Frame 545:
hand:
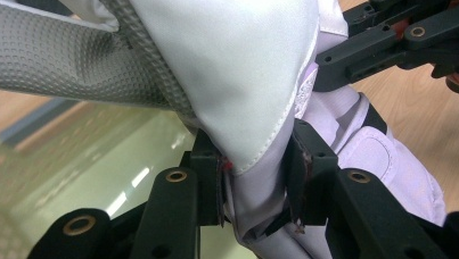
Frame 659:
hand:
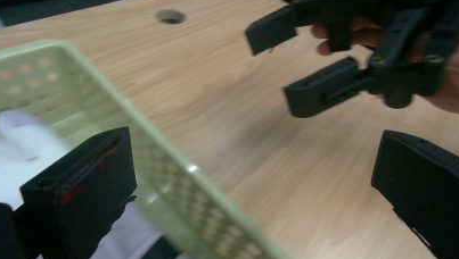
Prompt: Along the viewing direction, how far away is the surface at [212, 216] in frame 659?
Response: Roughly 165 millimeters

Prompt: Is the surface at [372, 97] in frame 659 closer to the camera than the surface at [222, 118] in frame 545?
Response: No

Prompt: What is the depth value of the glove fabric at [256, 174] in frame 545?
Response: Roughly 80 millimeters

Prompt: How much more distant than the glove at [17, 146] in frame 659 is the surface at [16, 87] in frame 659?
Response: Roughly 51 millimeters

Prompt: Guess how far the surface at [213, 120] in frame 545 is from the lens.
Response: Roughly 73 millimeters

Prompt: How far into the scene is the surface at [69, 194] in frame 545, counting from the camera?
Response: Roughly 265 millimeters

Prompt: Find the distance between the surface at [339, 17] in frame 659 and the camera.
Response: Roughly 178 millimeters

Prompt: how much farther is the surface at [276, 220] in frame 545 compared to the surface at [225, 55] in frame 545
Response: Roughly 27 millimeters

